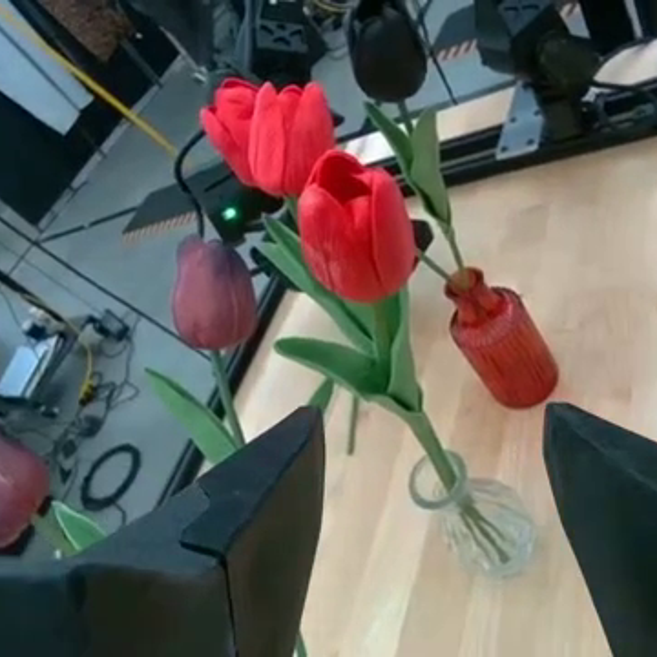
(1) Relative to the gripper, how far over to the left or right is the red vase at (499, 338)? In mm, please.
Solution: Roughly 78 mm right for the red vase at (499, 338).
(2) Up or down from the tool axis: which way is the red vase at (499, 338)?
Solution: In the gripper's own frame, pointing straight at the red vase at (499, 338) requires the gripper to move down.
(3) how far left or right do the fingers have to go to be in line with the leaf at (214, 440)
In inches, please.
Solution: Should be 3.1 in left.
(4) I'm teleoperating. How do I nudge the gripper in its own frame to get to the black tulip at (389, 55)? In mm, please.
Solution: In the tool frame, the offset from the fingertips to the black tulip at (389, 55) is 5 mm left, 82 mm up and 183 mm forward.
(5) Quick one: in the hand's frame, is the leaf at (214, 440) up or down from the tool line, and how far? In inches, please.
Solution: The gripper's vertical error to the leaf at (214, 440), expressed in its own frame, is 2.8 in down.
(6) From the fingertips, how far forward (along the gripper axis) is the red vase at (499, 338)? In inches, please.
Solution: About 11.9 in along the axis.
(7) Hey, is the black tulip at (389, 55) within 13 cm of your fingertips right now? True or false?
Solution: False
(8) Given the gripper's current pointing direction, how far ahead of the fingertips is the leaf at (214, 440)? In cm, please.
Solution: 12.3 cm in the pointing direction.
